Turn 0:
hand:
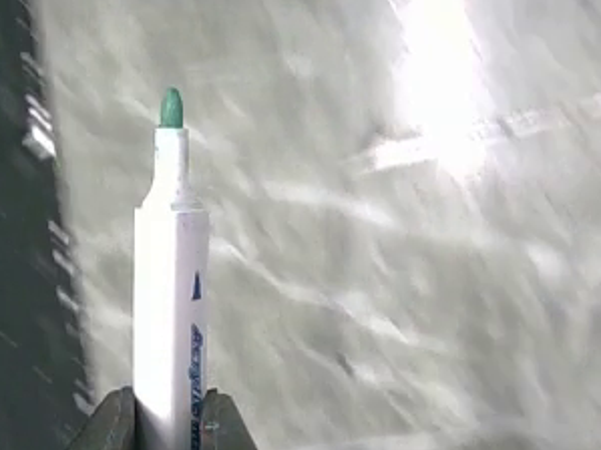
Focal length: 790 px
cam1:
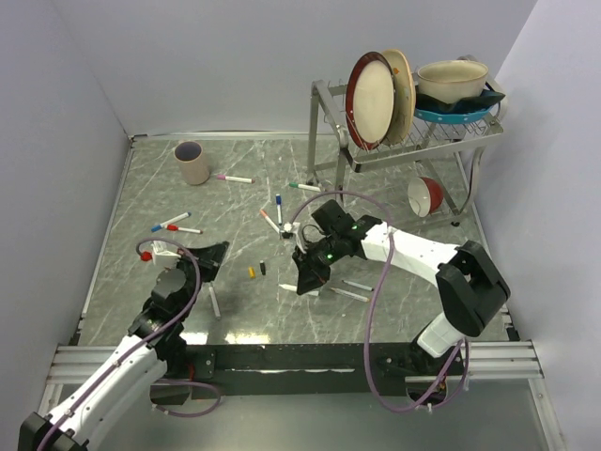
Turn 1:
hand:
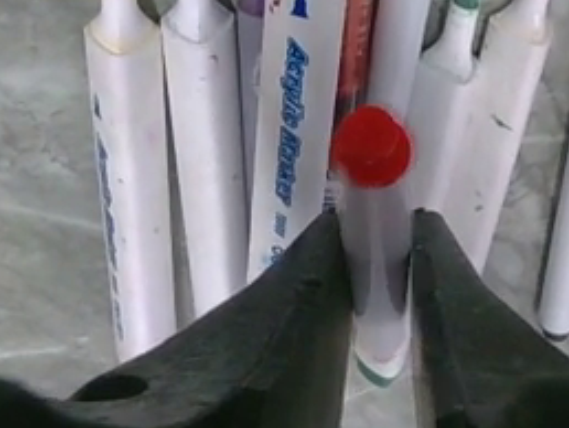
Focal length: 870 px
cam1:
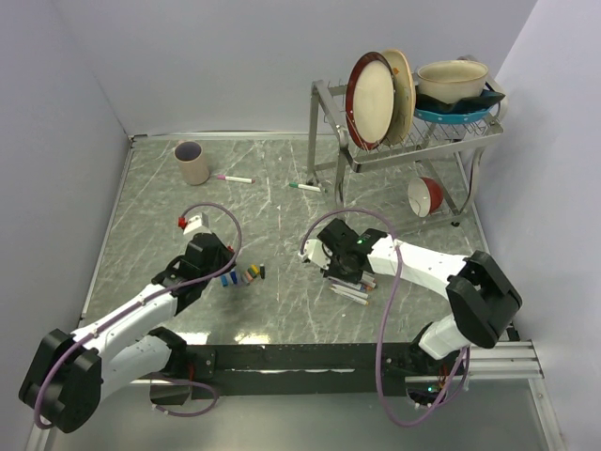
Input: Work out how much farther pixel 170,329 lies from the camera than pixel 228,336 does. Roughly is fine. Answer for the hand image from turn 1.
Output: About 10 centimeters.
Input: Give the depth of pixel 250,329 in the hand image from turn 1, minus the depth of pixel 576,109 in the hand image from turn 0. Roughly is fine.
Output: -11 centimeters.
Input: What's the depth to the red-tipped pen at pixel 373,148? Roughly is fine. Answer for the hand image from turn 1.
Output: About 10 centimeters.
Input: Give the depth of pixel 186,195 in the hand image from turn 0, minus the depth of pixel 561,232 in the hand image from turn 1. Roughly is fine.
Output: -6 centimeters.
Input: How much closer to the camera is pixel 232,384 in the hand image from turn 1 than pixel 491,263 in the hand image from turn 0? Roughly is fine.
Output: 13 centimeters.
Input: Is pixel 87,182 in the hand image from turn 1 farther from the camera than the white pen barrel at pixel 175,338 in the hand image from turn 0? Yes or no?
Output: Yes.
